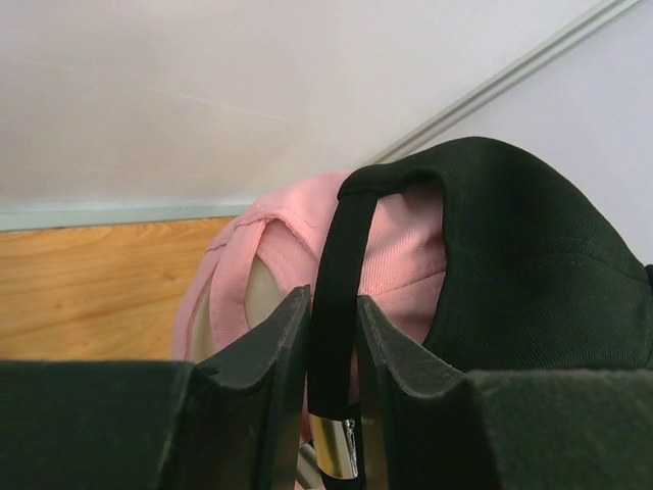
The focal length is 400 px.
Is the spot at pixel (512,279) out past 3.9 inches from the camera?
yep

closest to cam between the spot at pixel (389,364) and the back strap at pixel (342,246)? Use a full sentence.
Between the spot at pixel (389,364) and the back strap at pixel (342,246), the lens is nearest to the spot at pixel (389,364).

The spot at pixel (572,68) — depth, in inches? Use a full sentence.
Seen from the camera, the spot at pixel (572,68) lies at a depth of 26.0 inches.

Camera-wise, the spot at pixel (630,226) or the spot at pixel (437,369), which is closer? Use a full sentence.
Weighing the spot at pixel (630,226) against the spot at pixel (437,369) for camera distance, the nearer is the spot at pixel (437,369).

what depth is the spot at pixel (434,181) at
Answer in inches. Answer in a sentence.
The distance between the camera and the spot at pixel (434,181) comes out to 6.5 inches.

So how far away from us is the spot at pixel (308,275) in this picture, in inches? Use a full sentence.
Along the camera's viewing axis, the spot at pixel (308,275) is 6.3 inches out.

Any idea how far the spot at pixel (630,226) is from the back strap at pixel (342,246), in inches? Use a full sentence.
The actual distance between the spot at pixel (630,226) and the back strap at pixel (342,246) is close to 27.2 inches.

